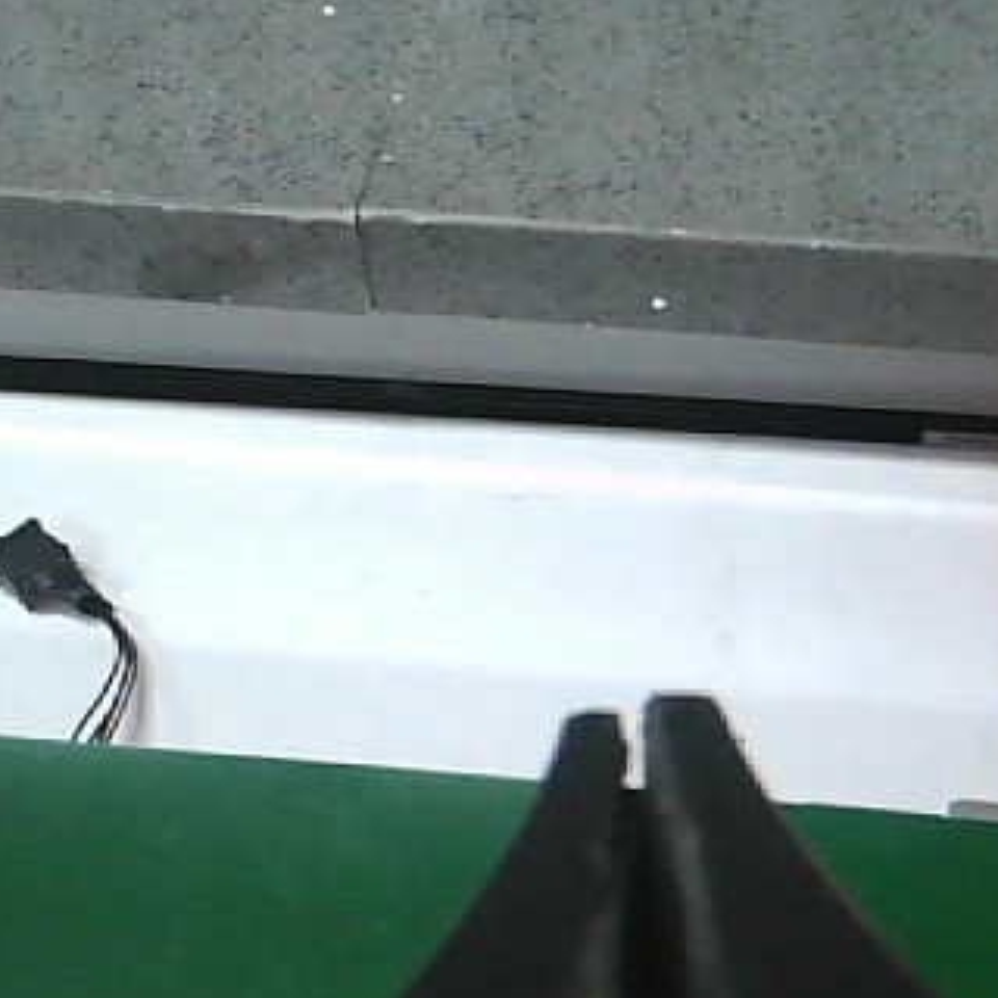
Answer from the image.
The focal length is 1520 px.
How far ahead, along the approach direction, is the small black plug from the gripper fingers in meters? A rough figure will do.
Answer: 0.33 m.
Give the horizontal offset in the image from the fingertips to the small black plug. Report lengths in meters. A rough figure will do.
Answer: Left: 0.18 m.
